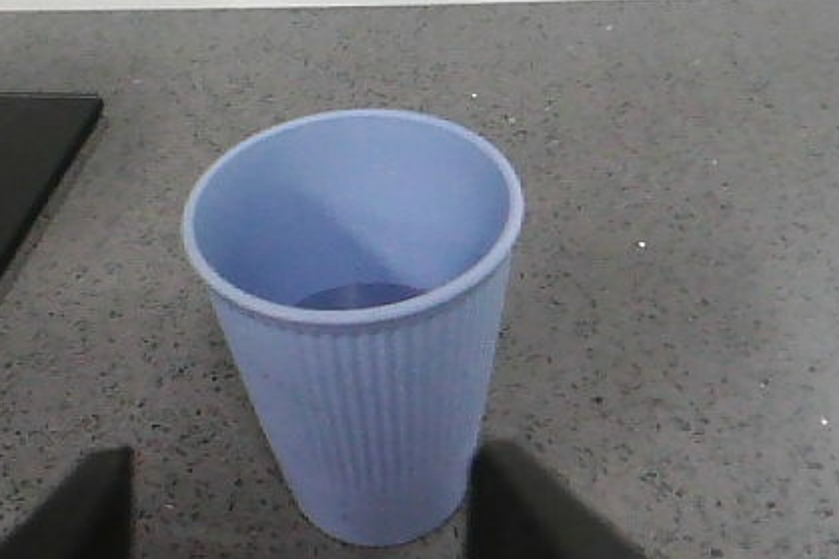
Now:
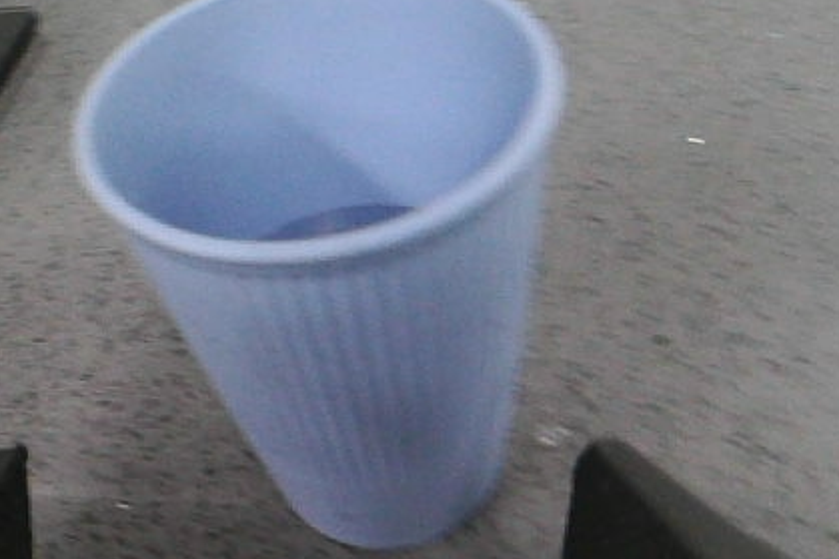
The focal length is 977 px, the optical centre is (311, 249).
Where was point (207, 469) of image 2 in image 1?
[236, 481]
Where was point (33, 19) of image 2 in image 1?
[100, 104]
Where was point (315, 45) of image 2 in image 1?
[345, 163]
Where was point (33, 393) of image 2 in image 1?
[97, 416]
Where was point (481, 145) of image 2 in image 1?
[463, 245]
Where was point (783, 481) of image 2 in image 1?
[682, 514]
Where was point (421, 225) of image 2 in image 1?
[422, 304]
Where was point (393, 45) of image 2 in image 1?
[402, 168]
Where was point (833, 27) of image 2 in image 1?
[762, 157]
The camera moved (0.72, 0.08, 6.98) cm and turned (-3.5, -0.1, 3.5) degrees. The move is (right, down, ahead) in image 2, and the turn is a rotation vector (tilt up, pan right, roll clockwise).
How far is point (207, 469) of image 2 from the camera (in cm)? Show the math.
In image 1: (236, 481)
Lens distortion: small
With the camera's turn undone = (236, 481) rotated by (3.5, 0.1, -3.5) degrees = (251, 423)
Disparity in y = 423 − 469 = -46 px
Pixels from centre = 423 − 249 = 174 px
Depth = (focal length × move down − pixels from centre × move ahead) / disparity = (977 × 0.08 − 174 × 6.98) / (-46) = (78.16 − 1214.52) / (-46) = -1136.36 / (-46) = 24.7 cm
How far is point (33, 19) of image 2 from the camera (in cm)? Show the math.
In image 1: (100, 104)
Lens distortion: small
With the camera's turn undone = (100, 104) rotated by (3.5, 0.1, -3.5) degrees = (89, 56)
Disparity in x = 89 − 33 = 56 px
Pixels from centre = 89 − 311 = -222 px
Depth = (focal length × move right − pixels from centre × move ahead) / disparity = (977 × 0.72 − (-222) × 6.98) / 56 = (703.44 − (-1549.56)) / 56 = 2253 / 56 = 40.2 cm
